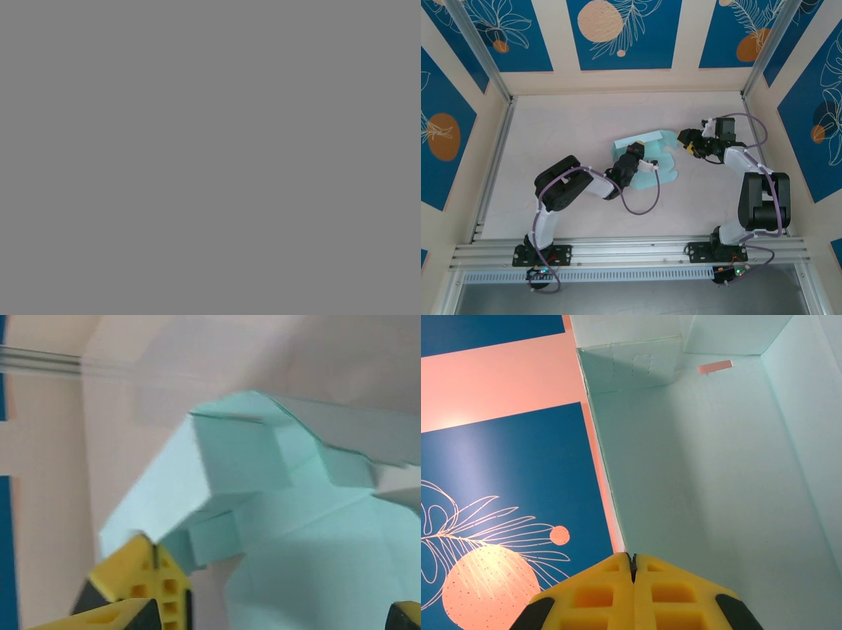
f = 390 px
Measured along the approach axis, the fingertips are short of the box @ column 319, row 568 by 5 in.
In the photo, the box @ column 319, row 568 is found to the right of the gripper.
